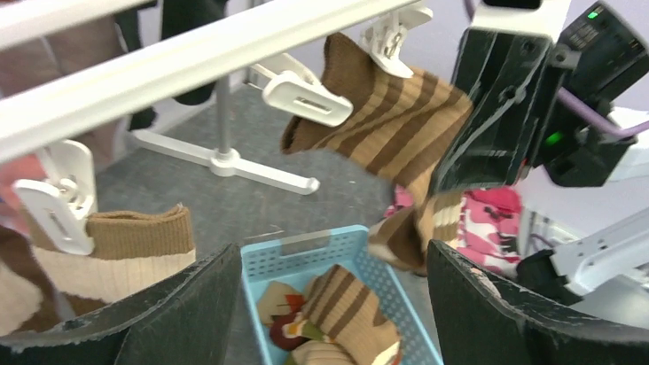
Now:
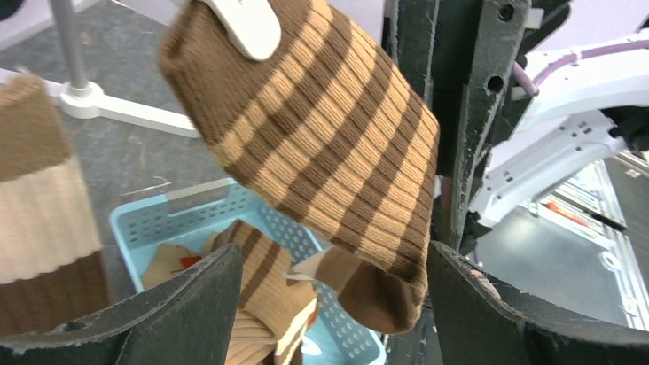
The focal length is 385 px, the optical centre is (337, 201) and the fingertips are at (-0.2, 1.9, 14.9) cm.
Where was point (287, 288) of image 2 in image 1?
[373, 327]
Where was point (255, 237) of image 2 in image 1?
[349, 280]
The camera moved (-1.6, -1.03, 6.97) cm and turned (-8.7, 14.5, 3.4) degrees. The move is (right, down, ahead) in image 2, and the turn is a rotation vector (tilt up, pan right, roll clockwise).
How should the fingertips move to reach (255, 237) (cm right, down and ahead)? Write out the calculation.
Match in image 1: (349, 280)
Lens distortion: small
Without the rotation = (349, 280) rotated by (8.7, -14.5, -3.4) degrees = (254, 223)
Disparity in y = 223 - 237 = -14 px
Pixels from centre = 223 - 201 = 22 px
Depth = (focal length * move down - pixels from centre * move ahead) / disparity = (385 * (-1.03) - 22 * 6.97) / (-14) = (-396.55 - 153.34) / (-14) = -549.89 / (-14) = 39.3 cm
Right of the camera = (x - centre x) * depth / focal length = (255 - 337) * 39.3 / 385 = -8.4 cm
Down from the camera = (y - centre y) * depth / focal length = (237 - 201) * 39.3 / 385 = 3.7 cm
From the fingertips = (right, down, depth) - fingertips = (-8.4, 3.7, 39.3) - (-0.2, 1.9, 14.9) = (-8.2, 1.8, 24.4) cm
Between the fingers? no
